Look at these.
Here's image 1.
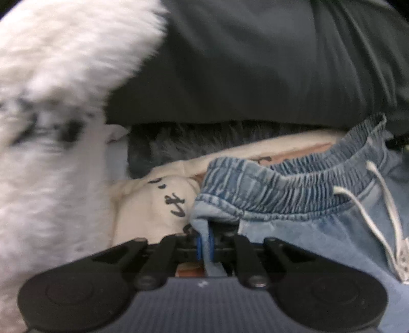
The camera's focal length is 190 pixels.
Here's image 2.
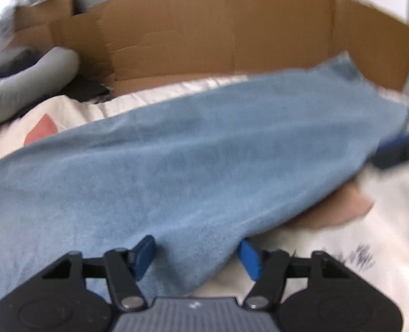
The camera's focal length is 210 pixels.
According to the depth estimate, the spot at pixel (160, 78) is 0.458 meters from the camera.
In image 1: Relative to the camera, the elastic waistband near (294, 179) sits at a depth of 0.170 meters.
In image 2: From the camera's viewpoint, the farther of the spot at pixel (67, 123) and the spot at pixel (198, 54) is the spot at pixel (198, 54).
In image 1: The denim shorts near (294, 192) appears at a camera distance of 0.167 meters.
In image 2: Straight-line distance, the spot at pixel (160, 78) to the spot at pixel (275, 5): 0.301 meters.
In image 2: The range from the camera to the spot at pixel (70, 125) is 0.248 meters.
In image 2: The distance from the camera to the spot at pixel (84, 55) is 0.454 meters.
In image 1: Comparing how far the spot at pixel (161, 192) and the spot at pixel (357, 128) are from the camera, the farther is the spot at pixel (357, 128).
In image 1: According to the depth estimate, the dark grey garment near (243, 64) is 0.137 meters from the camera.
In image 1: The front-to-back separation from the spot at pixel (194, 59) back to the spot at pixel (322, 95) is 0.039 meters.
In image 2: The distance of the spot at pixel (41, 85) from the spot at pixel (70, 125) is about 0.114 meters.
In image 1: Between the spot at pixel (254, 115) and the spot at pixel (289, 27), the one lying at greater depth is the spot at pixel (254, 115).
